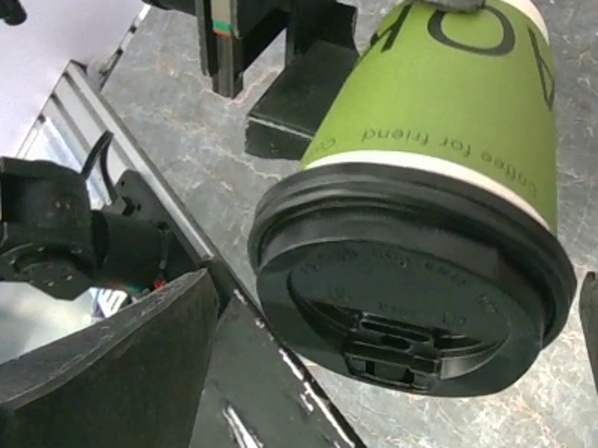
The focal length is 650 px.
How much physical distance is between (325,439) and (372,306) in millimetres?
289

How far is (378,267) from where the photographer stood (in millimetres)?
155

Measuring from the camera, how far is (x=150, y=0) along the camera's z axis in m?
0.279

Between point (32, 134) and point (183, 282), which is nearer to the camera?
point (183, 282)

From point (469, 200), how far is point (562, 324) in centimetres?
4.5

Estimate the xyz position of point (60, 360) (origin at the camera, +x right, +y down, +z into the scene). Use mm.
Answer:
(-34, 20, 100)

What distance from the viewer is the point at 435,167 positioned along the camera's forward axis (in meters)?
0.153

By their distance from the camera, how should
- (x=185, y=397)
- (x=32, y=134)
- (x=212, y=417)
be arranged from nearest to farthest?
1. (x=185, y=397)
2. (x=212, y=417)
3. (x=32, y=134)

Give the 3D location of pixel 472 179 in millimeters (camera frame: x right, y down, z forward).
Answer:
(42, -11, 151)

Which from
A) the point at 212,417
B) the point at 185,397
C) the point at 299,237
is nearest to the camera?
the point at 185,397

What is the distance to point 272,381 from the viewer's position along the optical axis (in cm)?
47.6

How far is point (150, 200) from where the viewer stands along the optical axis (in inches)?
23.96

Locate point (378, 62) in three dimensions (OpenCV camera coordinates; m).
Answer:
(0.024, -0.049, 0.192)

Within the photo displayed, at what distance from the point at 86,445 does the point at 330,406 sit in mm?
359

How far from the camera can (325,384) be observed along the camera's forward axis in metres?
0.443

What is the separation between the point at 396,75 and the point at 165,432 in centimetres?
11.1

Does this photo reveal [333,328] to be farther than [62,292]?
No

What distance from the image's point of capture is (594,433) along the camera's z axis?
317 millimetres

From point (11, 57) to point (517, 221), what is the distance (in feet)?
2.394

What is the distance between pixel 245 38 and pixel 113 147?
0.451 m

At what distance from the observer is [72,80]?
30.22 inches

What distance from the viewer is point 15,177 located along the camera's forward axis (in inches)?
18.98

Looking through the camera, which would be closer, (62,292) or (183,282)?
(183,282)
